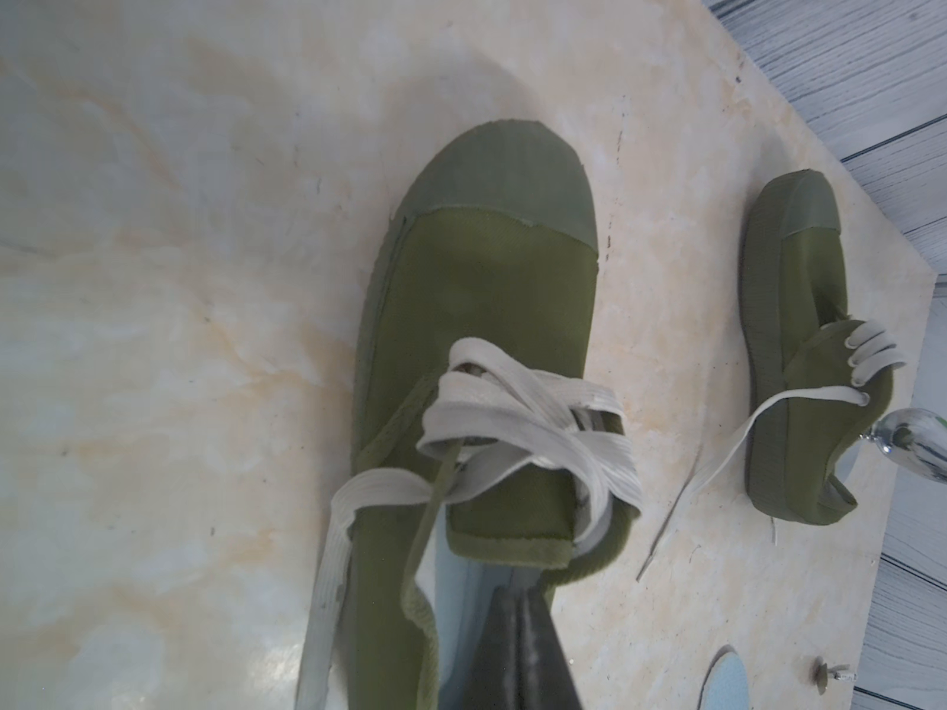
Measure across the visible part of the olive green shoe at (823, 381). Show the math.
Real size: about 25.3 cm
Edges: (816, 171), (828, 524)
Apparent size = sqrt((828 - 816)^2 + (524 - 171)^2) = 353 px
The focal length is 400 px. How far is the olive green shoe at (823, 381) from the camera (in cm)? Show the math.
Depth = focal length * real size / apparent size = 400 * 25.3 / 353 = 28.7 cm
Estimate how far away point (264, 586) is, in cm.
15.2
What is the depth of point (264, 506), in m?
0.149
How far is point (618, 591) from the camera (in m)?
0.271
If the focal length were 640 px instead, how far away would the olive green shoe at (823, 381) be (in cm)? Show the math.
Depth = focal length * real size / apparent size = 640 * 25.3 / 353 = 45.9 cm
